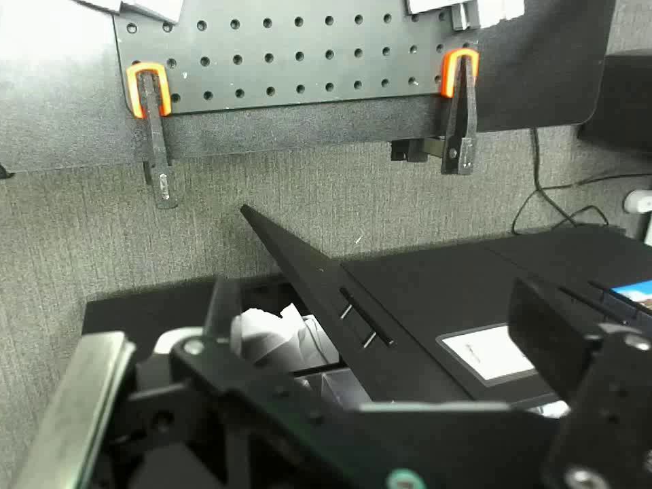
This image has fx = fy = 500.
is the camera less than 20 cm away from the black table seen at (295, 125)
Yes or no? No.
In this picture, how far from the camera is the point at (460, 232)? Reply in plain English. The camera sees the point at (460, 232) at a depth of 149.7 cm.
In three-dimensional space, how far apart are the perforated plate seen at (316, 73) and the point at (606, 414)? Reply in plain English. A string stretched from the perforated plate seen at (316, 73) to the point at (606, 414) would measure 37.2 cm.
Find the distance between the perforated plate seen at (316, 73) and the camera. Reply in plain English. The range from the camera to the perforated plate seen at (316, 73) is 41.5 cm.
